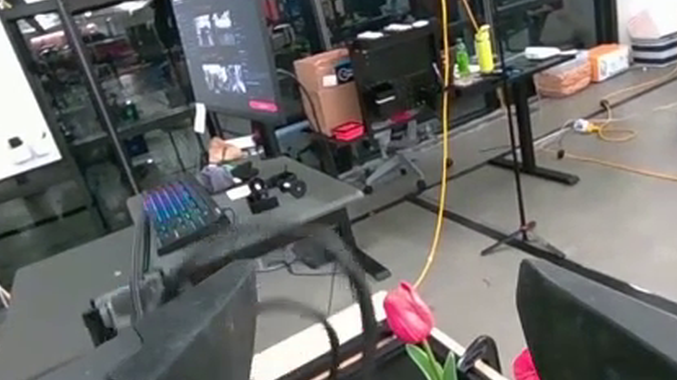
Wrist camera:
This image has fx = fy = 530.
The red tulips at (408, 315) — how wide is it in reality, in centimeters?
3.5 centimeters
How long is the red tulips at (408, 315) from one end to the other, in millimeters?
51 millimeters
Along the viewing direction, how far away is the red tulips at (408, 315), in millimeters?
433 millimeters
